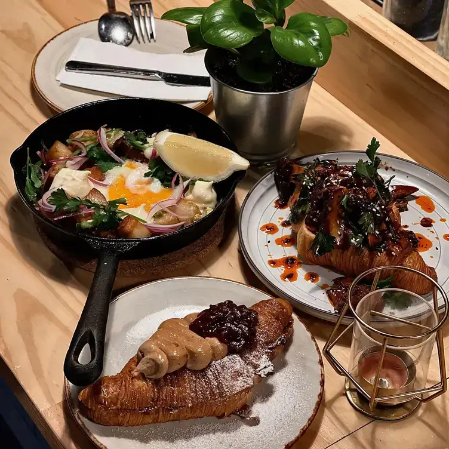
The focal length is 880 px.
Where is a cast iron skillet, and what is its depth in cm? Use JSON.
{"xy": [106, 246], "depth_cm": 74.8}
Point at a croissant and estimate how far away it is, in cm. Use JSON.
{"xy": [189, 383], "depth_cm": 68.7}
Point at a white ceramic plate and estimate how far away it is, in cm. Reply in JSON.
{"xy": [67, 45], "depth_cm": 100.6}
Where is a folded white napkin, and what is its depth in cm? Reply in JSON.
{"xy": [140, 62], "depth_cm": 99.6}
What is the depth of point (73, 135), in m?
0.867
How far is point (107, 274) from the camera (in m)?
0.730
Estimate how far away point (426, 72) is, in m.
0.855
